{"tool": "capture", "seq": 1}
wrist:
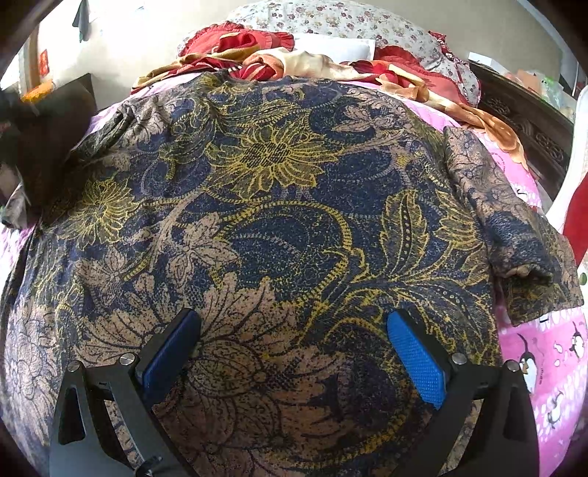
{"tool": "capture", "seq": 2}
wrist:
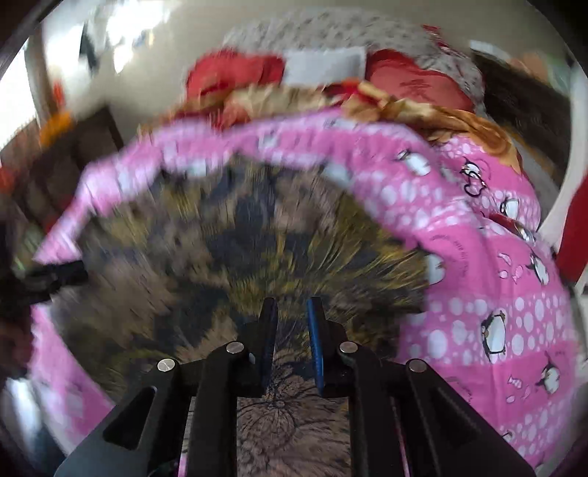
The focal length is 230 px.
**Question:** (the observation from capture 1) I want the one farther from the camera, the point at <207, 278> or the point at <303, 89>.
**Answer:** the point at <303, 89>

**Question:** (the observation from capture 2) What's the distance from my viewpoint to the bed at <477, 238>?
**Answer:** approximately 176 mm

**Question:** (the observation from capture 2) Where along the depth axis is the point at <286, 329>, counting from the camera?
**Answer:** approximately 167 mm

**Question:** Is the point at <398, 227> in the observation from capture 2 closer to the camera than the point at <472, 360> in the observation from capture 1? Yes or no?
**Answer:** no

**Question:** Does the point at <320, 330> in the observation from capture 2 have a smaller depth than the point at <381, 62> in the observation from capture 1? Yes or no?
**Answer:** yes

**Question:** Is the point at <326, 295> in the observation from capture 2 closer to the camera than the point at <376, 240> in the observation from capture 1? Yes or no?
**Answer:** no

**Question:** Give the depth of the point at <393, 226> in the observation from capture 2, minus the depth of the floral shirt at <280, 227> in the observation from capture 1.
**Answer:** 92 mm

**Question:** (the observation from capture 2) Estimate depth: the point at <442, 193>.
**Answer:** approximately 218 mm

